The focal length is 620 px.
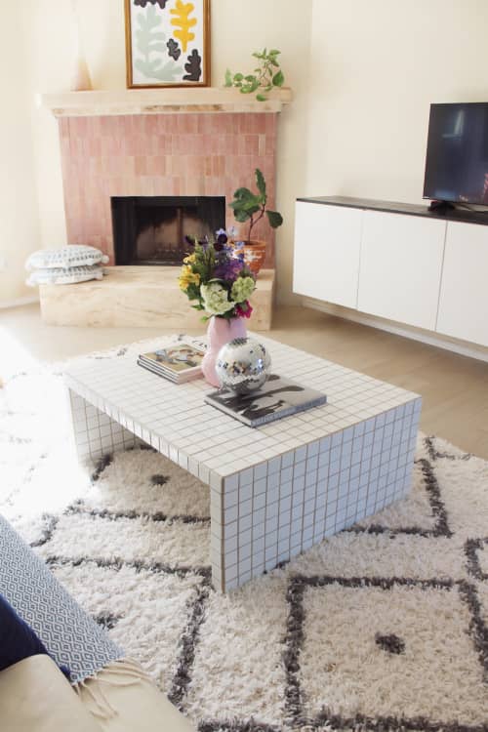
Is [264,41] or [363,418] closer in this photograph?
[363,418]

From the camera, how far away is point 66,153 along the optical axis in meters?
4.34

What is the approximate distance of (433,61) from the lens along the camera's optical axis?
336 centimetres

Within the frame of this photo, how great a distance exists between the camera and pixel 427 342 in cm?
376

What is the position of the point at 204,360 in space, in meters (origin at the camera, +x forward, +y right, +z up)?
(2.06, -0.13, 0.02)

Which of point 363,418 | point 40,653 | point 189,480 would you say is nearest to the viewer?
point 40,653

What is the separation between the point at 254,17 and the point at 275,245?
145 centimetres

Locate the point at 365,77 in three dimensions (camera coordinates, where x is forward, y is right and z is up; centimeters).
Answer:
(371, 72, 172)

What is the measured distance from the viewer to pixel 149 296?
12.9 ft

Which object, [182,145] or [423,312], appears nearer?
[423,312]

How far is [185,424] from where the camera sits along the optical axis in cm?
179

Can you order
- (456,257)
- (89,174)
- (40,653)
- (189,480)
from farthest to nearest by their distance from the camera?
(89,174) → (456,257) → (189,480) → (40,653)

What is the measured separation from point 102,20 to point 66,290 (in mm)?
1851

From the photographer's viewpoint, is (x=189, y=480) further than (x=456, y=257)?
No

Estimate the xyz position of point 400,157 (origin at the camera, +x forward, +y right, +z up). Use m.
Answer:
(3.63, 0.91, 1.21)

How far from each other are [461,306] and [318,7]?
2.17m

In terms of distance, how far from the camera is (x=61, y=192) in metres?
4.58

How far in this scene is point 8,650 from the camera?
854 mm

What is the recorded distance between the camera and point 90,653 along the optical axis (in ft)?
3.55

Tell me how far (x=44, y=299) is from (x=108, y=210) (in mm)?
866

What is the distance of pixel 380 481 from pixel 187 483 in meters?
0.65

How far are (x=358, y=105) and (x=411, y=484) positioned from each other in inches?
102

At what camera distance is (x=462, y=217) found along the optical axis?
3.09m
